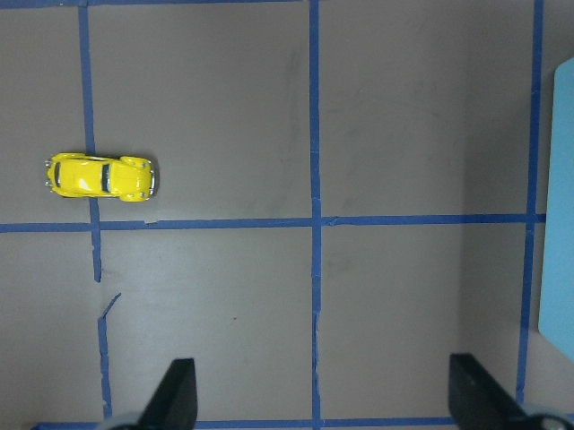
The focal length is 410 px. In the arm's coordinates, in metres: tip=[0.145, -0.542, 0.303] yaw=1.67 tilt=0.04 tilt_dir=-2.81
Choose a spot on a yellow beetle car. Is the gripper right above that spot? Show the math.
Yellow beetle car: pixel (76, 175)
Where the gripper would land: (303, 252)
Gap right in the picture ≈ -0.232 m
Gap up in the picture ≈ 0.087 m
Picture right, in the arm's axes = (cos(yaw), sin(yaw)) = (cos(1.67), sin(1.67)) = (-0.099, 0.995)
Picture up, in the arm's axes = (-sin(yaw), cos(yaw)) = (-0.995, -0.099)
Move = gap right · picture right + gap up · picture up = -0.232 · (-0.099, 0.995) + 0.087 · (-0.995, -0.099) = (-0.064, -0.239) m
Goal = tip + move = (0.145, -0.542) + (-0.064, -0.239) = (0.081, -0.781) m
Length of the move = √((-0.064)² + (-0.239)²) = 0.247 m
Lined up (within 0.02 m)? 0.247 ≥ 0.02, so no
